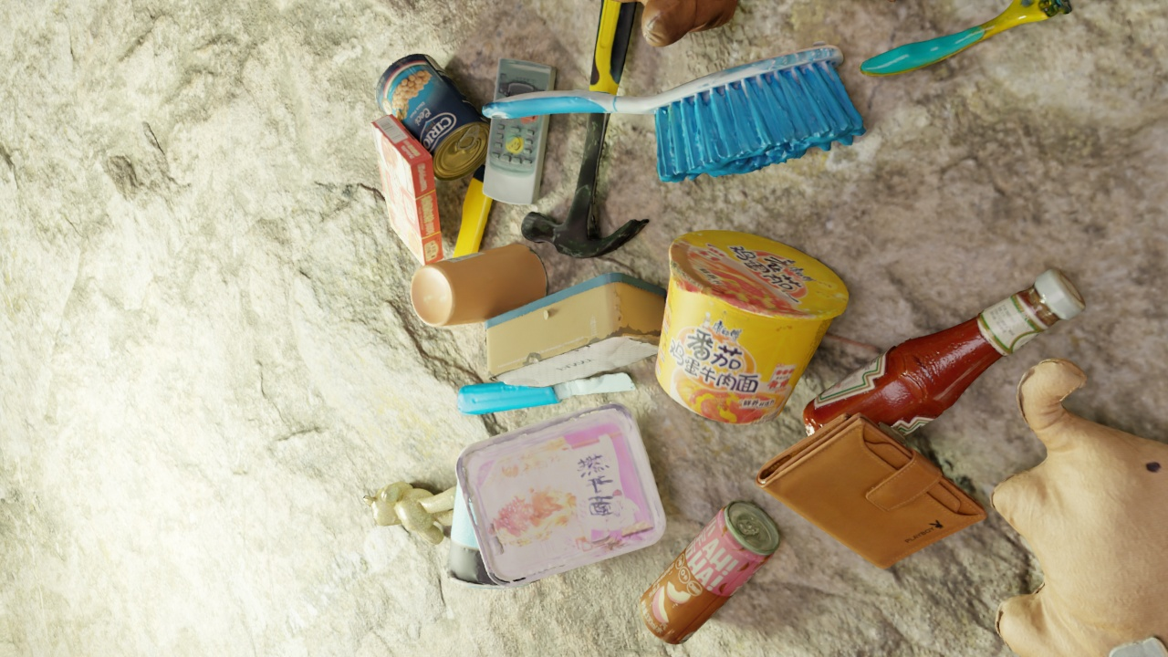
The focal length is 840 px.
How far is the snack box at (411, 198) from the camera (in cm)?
85.8
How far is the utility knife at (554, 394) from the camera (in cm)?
85.3
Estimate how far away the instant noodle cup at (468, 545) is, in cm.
86.5
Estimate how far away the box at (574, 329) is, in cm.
76.2
